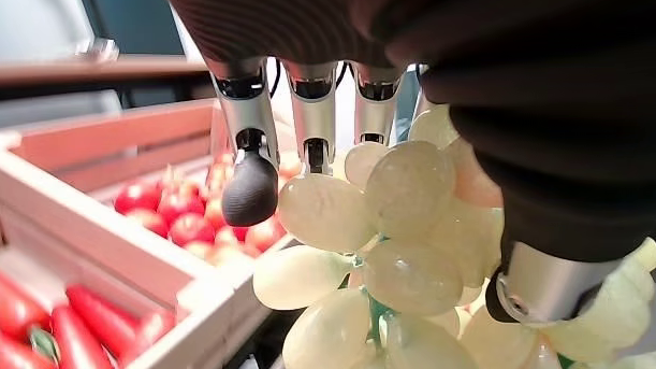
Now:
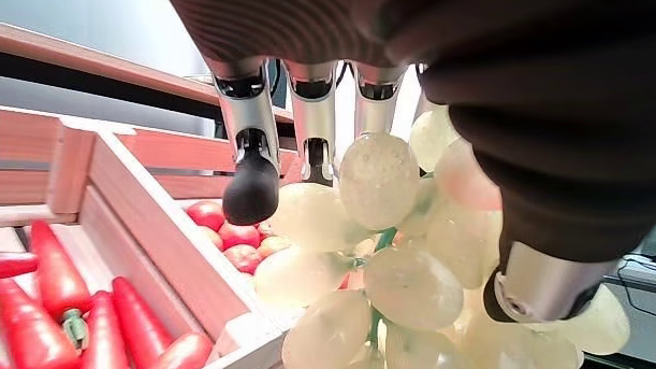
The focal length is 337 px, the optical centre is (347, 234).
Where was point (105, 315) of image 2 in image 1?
[70, 323]
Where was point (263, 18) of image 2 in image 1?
on the gripper
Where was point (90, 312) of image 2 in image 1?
[54, 325]
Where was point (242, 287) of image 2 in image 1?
[183, 260]
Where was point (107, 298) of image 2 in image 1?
[67, 308]
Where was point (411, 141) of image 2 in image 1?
hidden
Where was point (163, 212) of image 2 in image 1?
[79, 211]
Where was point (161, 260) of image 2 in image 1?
[100, 257]
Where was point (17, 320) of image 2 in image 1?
out of view
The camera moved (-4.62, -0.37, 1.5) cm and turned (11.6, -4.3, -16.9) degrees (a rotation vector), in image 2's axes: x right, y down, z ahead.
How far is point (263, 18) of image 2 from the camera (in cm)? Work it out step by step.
Same point in image 1: it moves with the camera, so can't triangulate
Estimated depth ≈ 6.8 cm
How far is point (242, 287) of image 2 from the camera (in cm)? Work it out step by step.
Same point in image 1: (183, 260)
Lens distortion: small
With the camera's turn undone = (183, 260) rotated by (-11.6, 4.3, 16.9) degrees = (199, 282)
Disparity in x = 199 - 242 = -43 px
Pixels from centre = 199 - 347 = -148 px
Depth = (focal length × move right - pixels from centre × move ahead) / disparity = (337 × (-4.62) - (-148) × 1.5) / (-43) = (-1556.94 - (-222)) / (-43) = -1334.94 / (-43) = 31.0 cm
